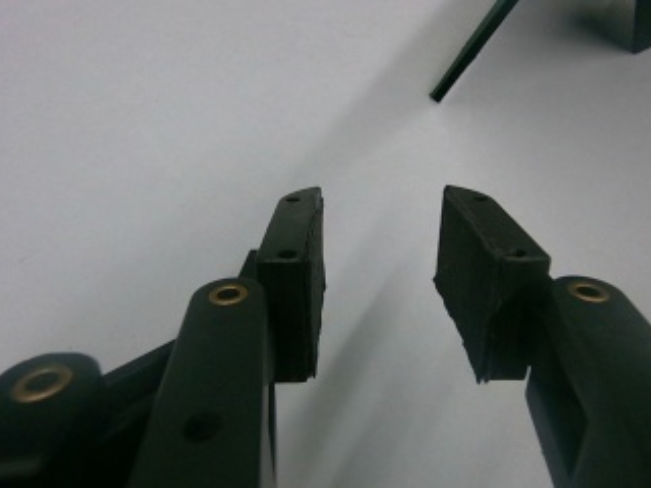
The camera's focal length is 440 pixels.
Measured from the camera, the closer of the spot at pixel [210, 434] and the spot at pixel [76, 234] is the spot at pixel [210, 434].
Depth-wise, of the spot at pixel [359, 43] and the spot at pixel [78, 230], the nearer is the spot at pixel [78, 230].
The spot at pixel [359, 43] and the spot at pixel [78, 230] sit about 0.14 metres from each other.
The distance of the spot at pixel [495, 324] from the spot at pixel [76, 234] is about 0.13 metres.
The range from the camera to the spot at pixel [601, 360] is 0.06 metres.
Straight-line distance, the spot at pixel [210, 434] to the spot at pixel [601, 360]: 0.05 metres.
